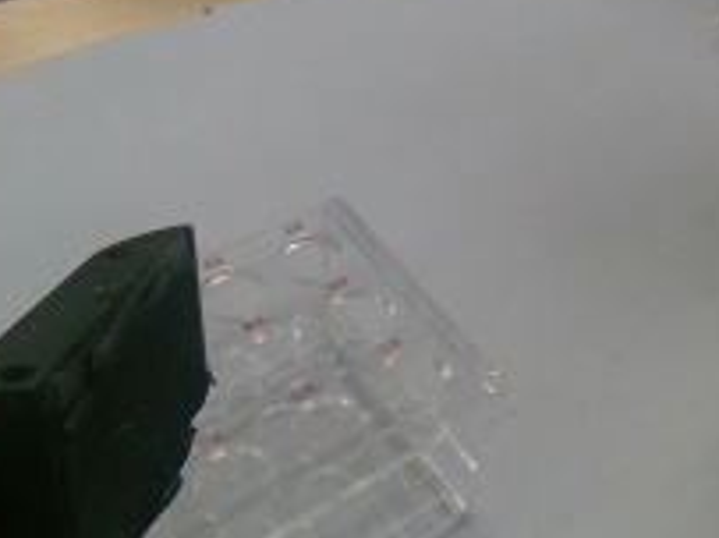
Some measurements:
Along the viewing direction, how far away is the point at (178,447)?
approximately 9.2 centimeters

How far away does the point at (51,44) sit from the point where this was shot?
approximately 43.9 centimeters

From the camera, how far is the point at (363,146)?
approximately 35.4 centimeters

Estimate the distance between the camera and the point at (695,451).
approximately 25.3 centimeters

